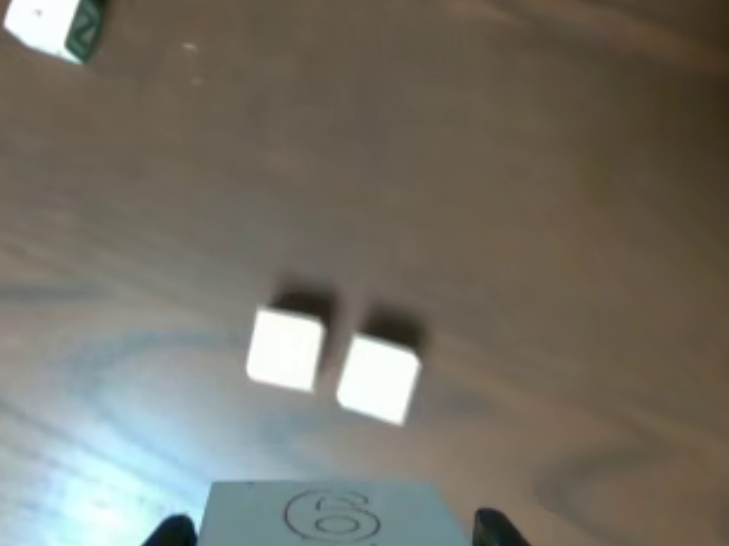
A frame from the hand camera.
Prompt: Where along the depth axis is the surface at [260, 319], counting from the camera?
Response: 34.8cm.

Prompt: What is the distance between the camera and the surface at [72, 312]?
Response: 37.6cm.

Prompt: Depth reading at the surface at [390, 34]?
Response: 38.2cm.

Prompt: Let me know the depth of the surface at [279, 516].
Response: 9.3cm.

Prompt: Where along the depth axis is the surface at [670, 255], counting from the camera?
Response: 38.1cm.

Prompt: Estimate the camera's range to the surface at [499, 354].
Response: 37.8cm.

